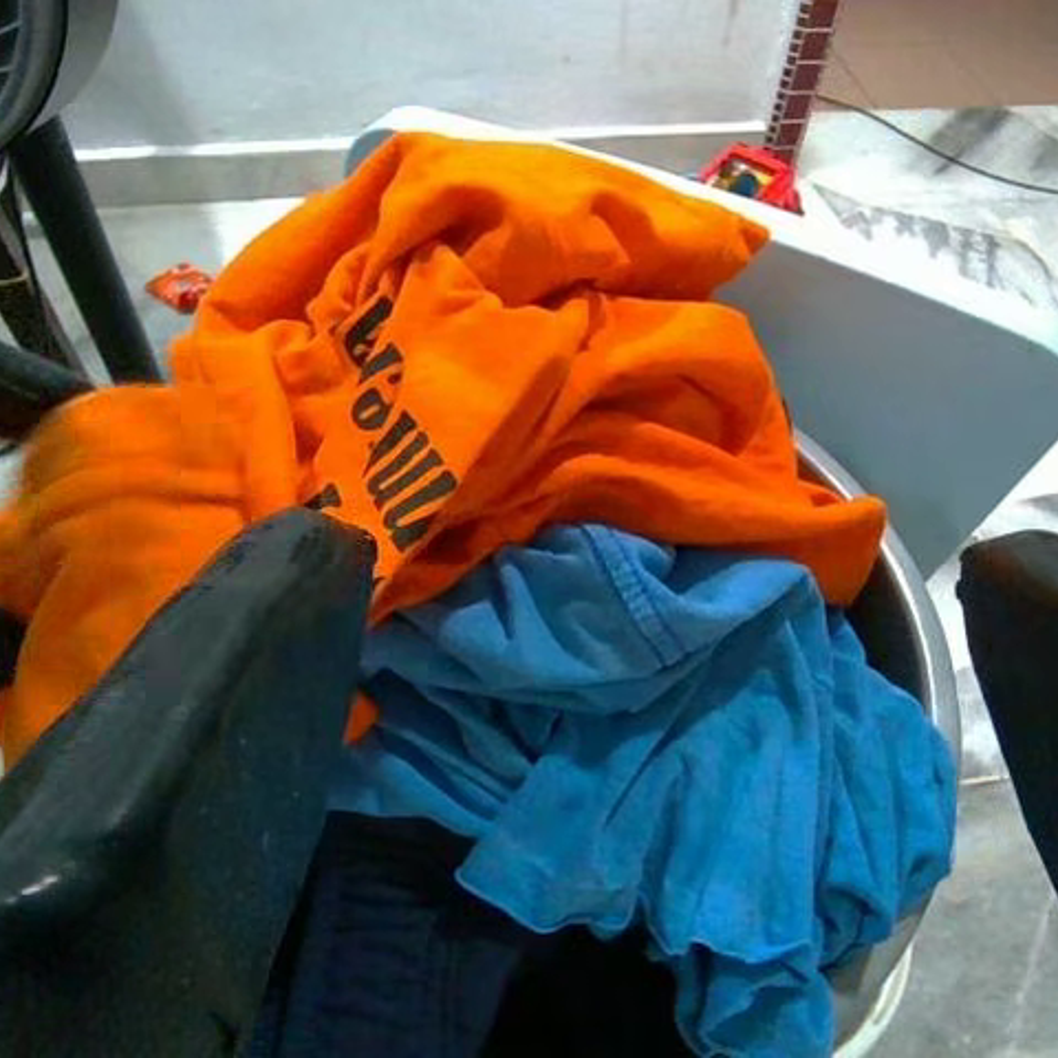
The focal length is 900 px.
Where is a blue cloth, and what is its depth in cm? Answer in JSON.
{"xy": [671, 748], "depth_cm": 25.2}
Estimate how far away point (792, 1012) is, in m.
0.24
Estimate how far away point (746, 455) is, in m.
0.29
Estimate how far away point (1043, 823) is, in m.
0.09
